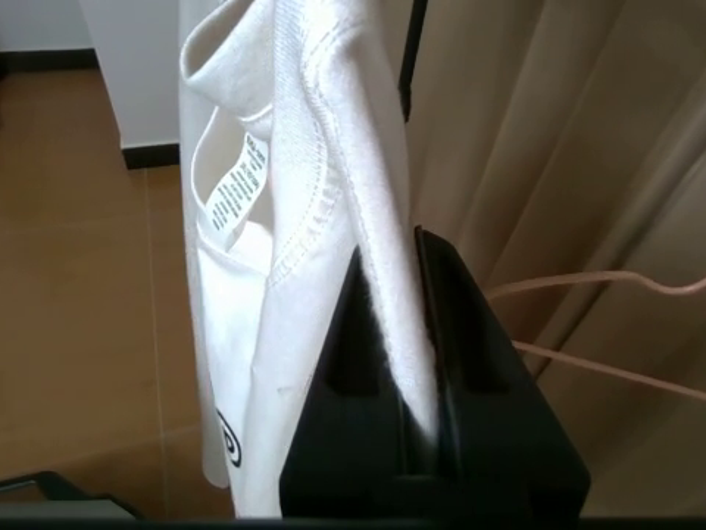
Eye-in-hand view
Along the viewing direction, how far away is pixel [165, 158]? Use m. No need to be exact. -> 1.76m.
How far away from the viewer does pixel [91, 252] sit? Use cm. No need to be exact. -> 150cm.
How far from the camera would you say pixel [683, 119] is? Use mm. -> 546mm.
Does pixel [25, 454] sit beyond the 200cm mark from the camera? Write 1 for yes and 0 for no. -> 0
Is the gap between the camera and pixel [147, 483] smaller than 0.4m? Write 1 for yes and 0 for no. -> 0
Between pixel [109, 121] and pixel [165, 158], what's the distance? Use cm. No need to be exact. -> 42cm.
